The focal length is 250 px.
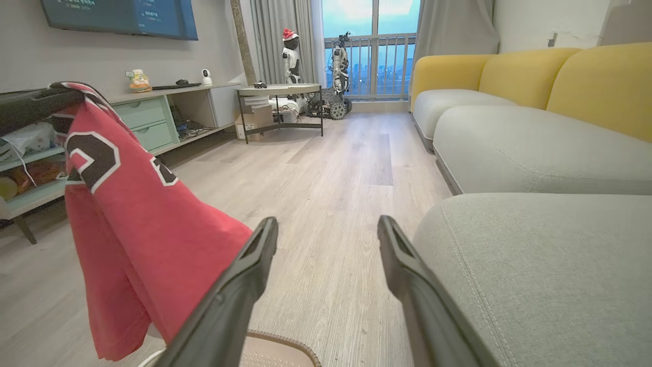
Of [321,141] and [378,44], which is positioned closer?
[321,141]

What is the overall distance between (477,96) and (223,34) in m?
2.66

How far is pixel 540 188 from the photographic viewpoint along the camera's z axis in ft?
2.03

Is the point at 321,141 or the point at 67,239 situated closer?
the point at 67,239

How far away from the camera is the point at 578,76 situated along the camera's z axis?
47.42 inches

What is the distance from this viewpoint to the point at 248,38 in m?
2.94

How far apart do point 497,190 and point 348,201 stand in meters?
0.66

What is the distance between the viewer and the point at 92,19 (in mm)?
1477

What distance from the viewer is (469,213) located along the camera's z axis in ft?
1.50

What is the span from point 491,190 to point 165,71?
7.973 feet

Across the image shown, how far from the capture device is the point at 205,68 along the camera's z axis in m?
2.53

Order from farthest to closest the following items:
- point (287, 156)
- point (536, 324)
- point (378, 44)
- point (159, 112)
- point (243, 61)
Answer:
point (378, 44)
point (243, 61)
point (287, 156)
point (159, 112)
point (536, 324)

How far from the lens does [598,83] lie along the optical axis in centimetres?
108.2

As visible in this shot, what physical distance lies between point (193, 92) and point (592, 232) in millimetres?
2443

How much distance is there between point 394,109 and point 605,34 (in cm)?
231.8

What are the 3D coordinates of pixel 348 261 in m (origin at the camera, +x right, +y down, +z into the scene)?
(0.078, 0.261, 0.866)

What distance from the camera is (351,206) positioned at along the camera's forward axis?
3.949ft

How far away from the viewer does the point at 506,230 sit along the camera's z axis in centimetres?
38.9

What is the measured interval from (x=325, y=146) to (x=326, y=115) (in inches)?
53.37

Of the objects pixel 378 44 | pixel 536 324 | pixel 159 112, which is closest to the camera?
pixel 536 324

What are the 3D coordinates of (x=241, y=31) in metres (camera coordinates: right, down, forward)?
(-0.903, -1.642, 2.704)

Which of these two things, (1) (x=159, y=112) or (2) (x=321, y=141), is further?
(2) (x=321, y=141)

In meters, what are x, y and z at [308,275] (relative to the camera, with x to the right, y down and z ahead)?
(-0.053, 0.289, 0.815)
